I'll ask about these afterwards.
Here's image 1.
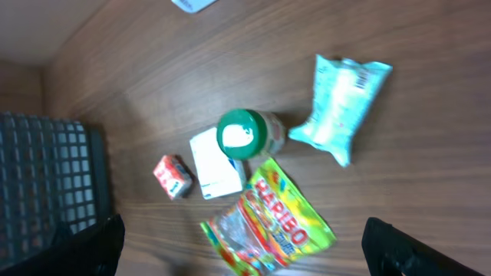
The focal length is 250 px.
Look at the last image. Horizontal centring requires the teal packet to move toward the left.
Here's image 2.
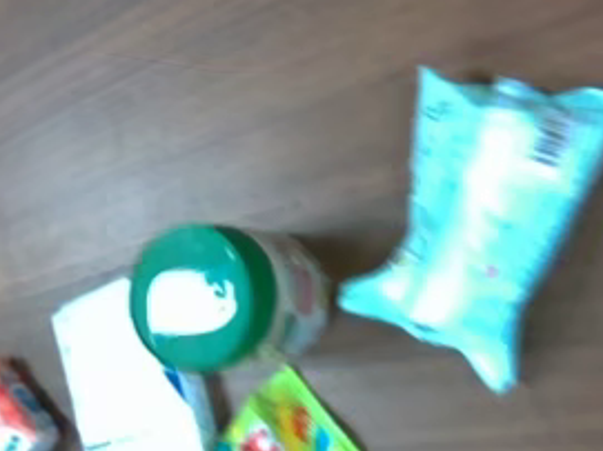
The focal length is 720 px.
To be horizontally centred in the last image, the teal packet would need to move left.
